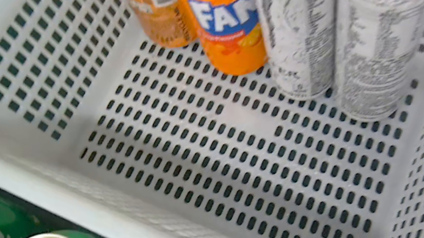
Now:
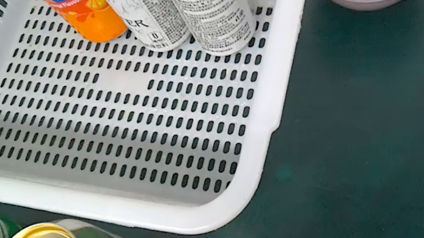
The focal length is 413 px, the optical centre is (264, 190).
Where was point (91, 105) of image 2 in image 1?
[211, 138]
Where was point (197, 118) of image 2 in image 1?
[326, 181]
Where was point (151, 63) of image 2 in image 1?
[280, 107]
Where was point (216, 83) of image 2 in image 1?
[350, 148]
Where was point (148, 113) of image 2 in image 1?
[273, 162]
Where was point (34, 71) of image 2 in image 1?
[154, 85]
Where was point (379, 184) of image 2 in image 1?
out of view
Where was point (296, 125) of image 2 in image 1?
out of view
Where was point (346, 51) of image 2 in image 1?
out of view
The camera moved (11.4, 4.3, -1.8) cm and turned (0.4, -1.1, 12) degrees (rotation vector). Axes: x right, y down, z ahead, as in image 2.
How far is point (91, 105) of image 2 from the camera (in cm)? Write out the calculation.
In image 1: (211, 138)
Lens distortion: small, but non-square pixels can throw off triangulation
Depth ≈ 38.4 cm
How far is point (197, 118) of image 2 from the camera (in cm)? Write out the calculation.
In image 1: (326, 181)
Lens distortion: small, but non-square pixels can throw off triangulation
Depth ≈ 36.1 cm
